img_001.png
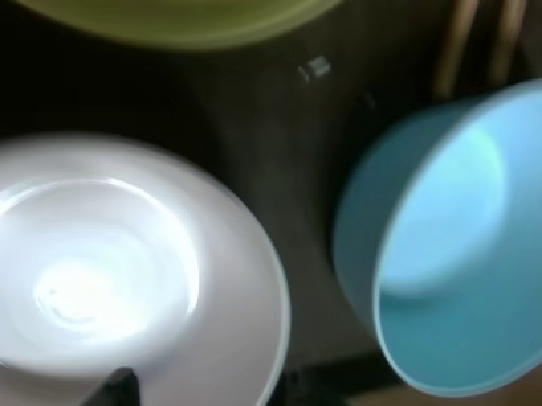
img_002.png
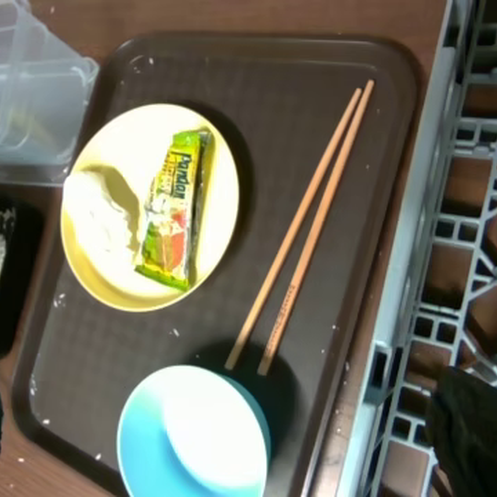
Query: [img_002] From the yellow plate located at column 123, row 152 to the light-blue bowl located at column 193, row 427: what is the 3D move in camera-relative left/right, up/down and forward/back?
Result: right 0.07 m / down 0.24 m / back 0.07 m
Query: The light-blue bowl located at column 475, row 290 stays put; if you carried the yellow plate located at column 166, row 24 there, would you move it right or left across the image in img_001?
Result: right
